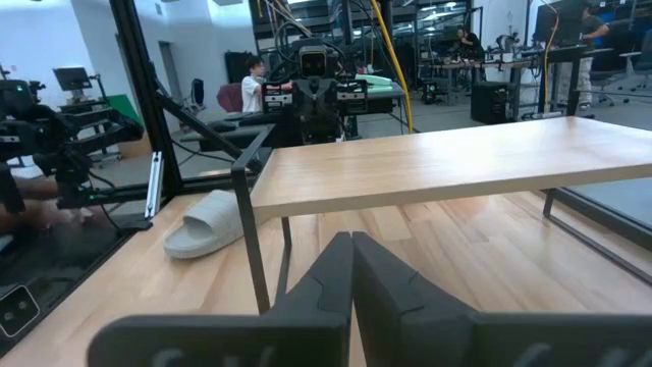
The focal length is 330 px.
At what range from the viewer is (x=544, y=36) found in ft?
10.07

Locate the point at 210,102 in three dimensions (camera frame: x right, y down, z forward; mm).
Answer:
(-1517, -1116, 4416)

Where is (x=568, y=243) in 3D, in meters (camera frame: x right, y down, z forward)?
(0.308, 0.072, 0.409)

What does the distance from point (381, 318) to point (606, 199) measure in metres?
0.57

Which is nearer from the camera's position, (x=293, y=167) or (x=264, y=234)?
(x=293, y=167)

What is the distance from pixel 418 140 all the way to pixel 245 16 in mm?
4329

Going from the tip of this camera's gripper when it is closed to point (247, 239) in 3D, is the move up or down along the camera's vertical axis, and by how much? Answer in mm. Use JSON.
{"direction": "down", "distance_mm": 25}

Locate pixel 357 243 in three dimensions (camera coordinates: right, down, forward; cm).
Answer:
(1.0, 1.6, 9.5)

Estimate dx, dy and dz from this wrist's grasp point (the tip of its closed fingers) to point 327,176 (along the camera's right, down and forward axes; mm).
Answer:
(-7, -26, 197)

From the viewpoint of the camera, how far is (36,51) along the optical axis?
143.25 inches

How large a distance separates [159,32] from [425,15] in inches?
132.27

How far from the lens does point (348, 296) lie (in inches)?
2.53

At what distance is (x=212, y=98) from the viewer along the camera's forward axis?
4.40 meters

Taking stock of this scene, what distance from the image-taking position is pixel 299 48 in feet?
1.96

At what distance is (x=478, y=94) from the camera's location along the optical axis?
3.76m

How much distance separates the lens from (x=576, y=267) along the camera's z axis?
36.4cm

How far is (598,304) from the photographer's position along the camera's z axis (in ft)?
1.02

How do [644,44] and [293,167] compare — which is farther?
[644,44]

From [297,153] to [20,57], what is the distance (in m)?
4.74

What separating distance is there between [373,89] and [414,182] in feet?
2.72

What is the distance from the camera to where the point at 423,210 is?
0.54m

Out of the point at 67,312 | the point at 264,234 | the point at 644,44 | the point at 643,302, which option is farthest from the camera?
the point at 644,44

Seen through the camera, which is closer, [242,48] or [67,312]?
[67,312]

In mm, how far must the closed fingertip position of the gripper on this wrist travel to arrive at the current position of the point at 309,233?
413

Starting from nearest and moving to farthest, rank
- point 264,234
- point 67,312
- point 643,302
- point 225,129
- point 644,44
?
point 643,302
point 67,312
point 264,234
point 225,129
point 644,44

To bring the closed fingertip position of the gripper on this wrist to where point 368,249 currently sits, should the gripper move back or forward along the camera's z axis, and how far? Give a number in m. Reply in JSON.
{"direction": "back", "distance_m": 0.019}

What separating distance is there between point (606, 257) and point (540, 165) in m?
0.20
